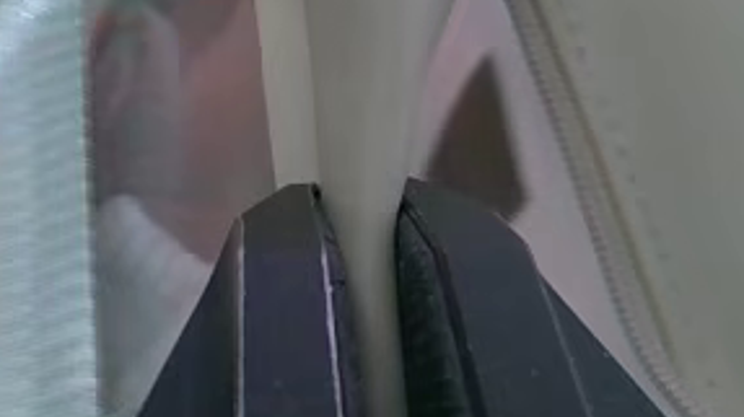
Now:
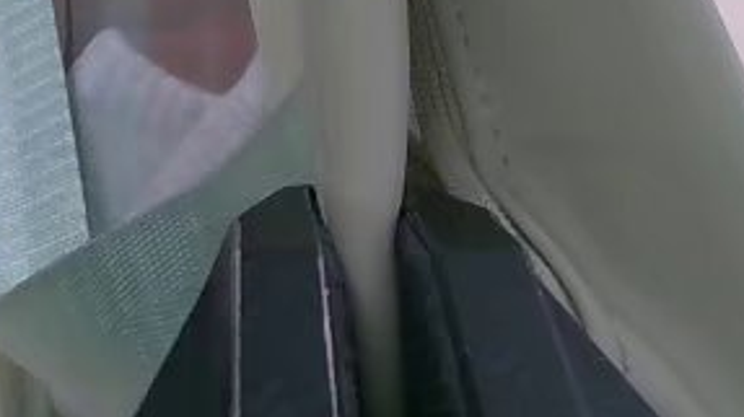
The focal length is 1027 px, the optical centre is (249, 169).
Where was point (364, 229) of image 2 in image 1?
moved
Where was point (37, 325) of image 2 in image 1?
moved
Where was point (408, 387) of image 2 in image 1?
on the gripper
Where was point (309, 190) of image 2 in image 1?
on the gripper
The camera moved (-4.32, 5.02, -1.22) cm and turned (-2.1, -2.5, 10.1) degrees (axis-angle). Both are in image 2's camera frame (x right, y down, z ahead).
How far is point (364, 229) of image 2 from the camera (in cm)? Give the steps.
Same point in image 1: it moved, so can't triangulate
Estimated depth ≈ 8.2 cm
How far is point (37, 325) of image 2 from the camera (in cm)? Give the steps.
Same point in image 1: it moved, so can't triangulate
Estimated depth ≈ 12.2 cm
